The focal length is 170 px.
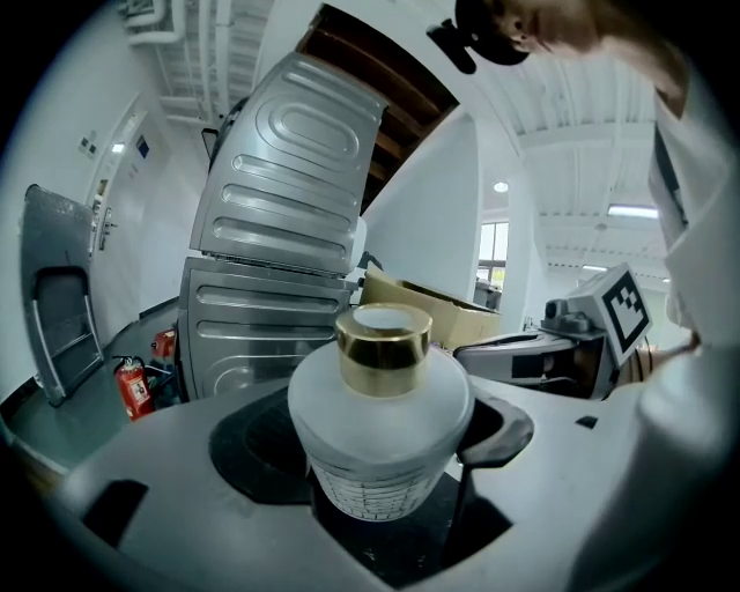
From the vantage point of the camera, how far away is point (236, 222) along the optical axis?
35.8 cm

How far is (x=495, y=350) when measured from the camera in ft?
0.408

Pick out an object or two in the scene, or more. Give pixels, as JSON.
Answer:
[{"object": "gold-capped bottle", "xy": [382, 428]}]

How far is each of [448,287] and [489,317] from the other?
1.605 feet

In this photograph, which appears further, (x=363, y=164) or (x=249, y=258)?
(x=363, y=164)

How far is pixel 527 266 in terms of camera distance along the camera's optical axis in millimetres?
1304

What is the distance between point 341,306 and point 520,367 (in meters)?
0.521

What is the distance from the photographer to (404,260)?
145.6 centimetres

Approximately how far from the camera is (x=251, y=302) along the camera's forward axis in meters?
0.414

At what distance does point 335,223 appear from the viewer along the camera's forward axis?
0.520 m

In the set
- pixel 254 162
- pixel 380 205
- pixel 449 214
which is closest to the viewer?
pixel 254 162

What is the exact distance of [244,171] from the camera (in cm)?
33.8

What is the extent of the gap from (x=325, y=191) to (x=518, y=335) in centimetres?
57.4

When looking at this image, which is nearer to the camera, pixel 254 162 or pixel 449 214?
pixel 254 162

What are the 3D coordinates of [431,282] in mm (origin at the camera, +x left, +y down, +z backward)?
(-426, -83, -1220)

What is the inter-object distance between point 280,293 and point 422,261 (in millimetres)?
1089

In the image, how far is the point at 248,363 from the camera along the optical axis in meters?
0.422

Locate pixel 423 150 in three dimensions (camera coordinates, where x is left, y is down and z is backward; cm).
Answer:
(-48.7, -137.3, -135.5)
